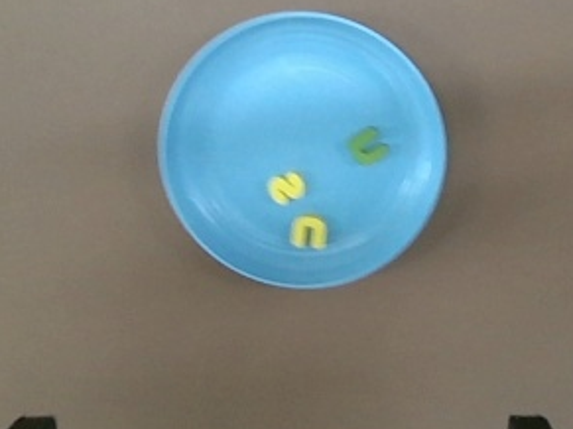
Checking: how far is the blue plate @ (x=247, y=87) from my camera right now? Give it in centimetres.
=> 53.5 cm.
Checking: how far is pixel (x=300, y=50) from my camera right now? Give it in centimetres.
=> 52.3 cm.
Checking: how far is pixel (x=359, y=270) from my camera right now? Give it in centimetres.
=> 55.1 cm.
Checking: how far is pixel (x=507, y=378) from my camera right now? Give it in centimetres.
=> 60.0 cm.
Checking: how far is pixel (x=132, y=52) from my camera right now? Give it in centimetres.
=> 54.0 cm.
